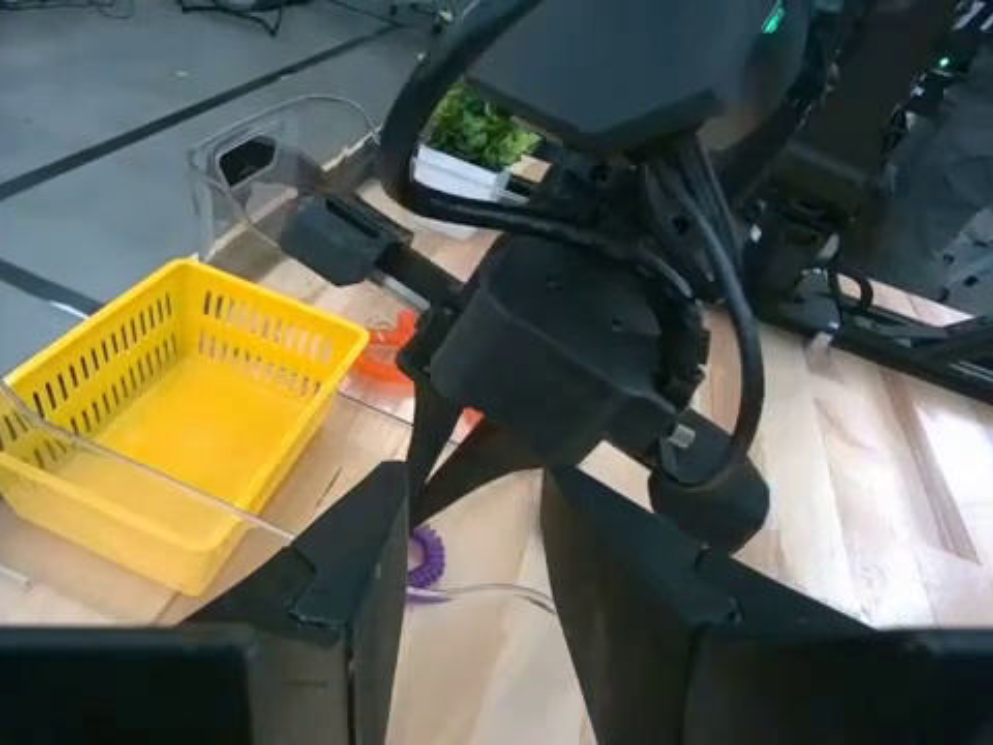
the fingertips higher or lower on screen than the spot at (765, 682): Higher.
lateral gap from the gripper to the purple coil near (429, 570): Left by 0.6 centimeters.
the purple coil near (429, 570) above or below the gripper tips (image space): Below.
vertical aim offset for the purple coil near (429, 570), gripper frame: Down by 13.7 centimeters.
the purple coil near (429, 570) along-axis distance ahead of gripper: 17.0 centimeters.
